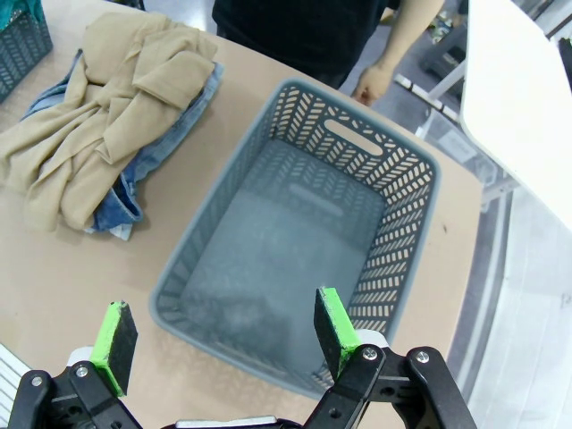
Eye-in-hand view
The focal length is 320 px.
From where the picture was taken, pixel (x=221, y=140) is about 0.448 m away.
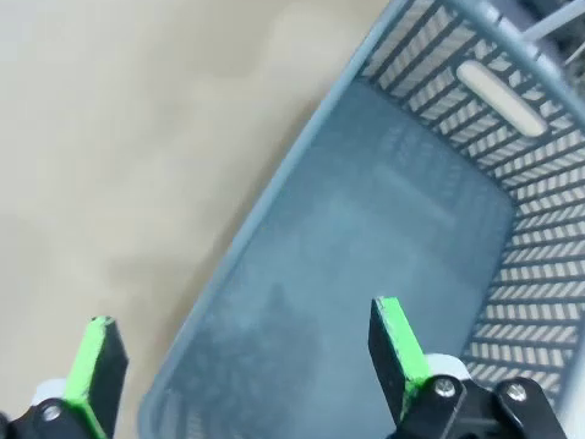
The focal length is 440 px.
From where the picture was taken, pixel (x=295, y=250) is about 0.314 m away.
